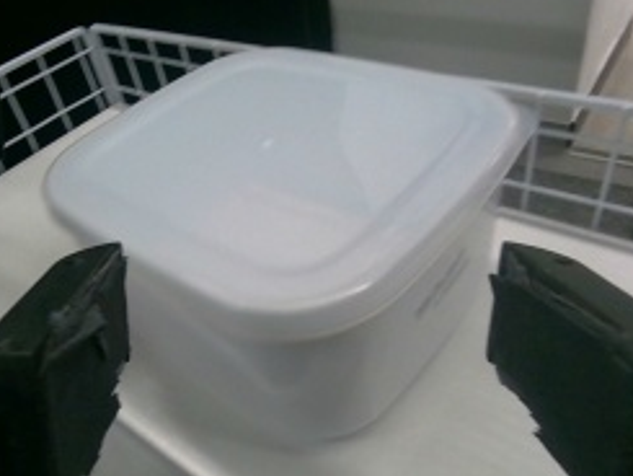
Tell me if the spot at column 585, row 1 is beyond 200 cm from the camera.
No.
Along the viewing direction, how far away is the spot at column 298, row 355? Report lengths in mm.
Estimated at 131 mm.
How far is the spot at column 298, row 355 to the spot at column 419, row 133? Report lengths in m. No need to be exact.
Around 0.08 m.
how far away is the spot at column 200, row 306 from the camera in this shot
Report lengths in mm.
Approximately 126 mm.
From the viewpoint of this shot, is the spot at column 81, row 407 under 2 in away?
No.
